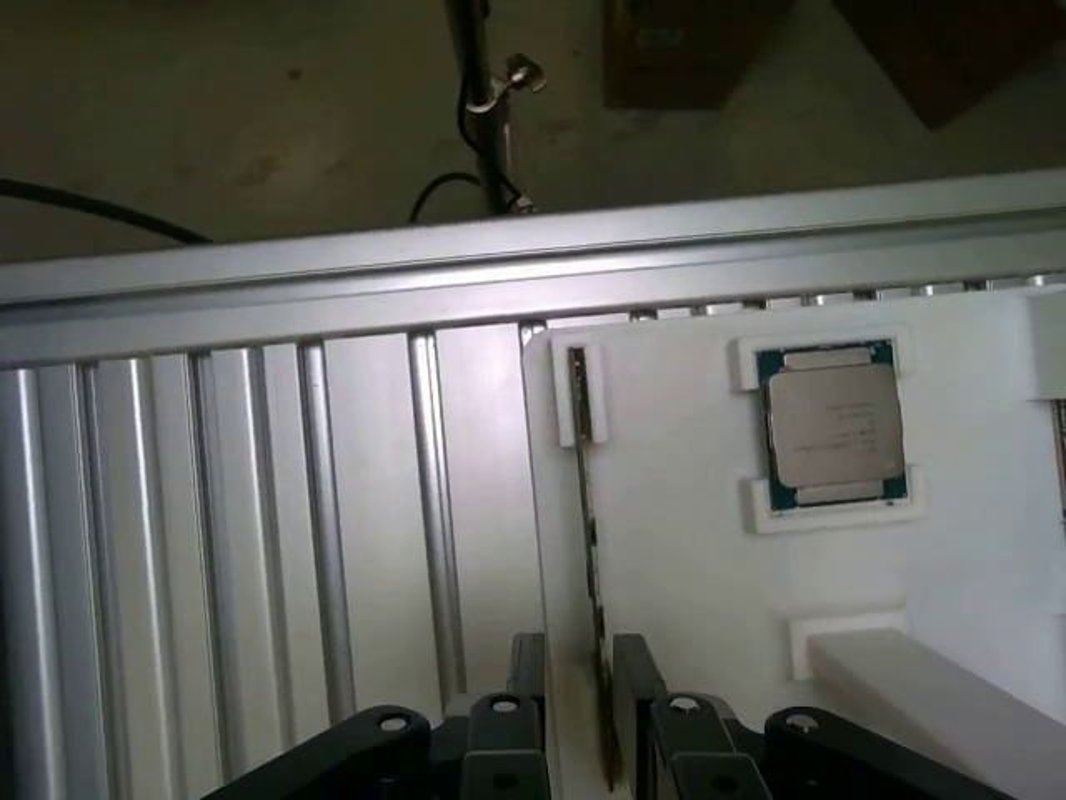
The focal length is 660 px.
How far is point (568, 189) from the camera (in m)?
1.089
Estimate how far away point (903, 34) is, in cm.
103.5
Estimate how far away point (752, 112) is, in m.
1.105
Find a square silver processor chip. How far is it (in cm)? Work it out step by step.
Pixel: (835, 409)
Edges: (826, 352), (845, 501)
Size in the image = √((845 - 826)² + (501 - 352)²) = 150 px
Physical size ≈ 4.9 cm
Distance from the camera = focal length × physical size / size in the image = 660 × 4.9 / 150 = 21.6 cm
